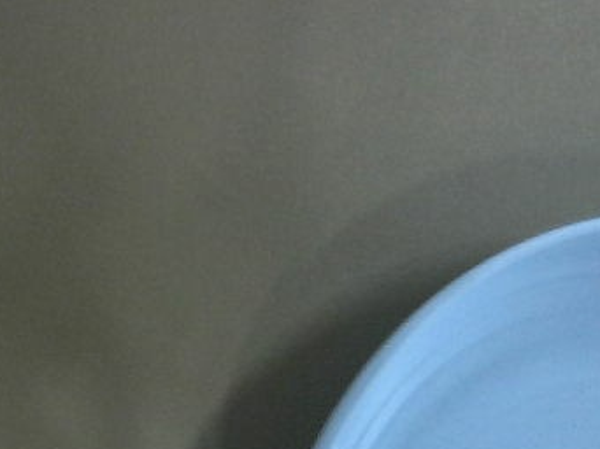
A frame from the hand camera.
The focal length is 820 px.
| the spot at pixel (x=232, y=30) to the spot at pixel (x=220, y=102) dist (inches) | 0.7 |
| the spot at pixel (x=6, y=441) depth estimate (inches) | 7.3 |
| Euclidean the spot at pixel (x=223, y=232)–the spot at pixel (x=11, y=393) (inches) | 2.5 |
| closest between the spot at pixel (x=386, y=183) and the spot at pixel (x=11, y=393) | spot at pixel (x=11, y=393) |
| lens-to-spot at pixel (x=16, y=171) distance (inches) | 7.4 |
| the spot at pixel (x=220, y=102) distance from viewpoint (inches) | 8.0 |
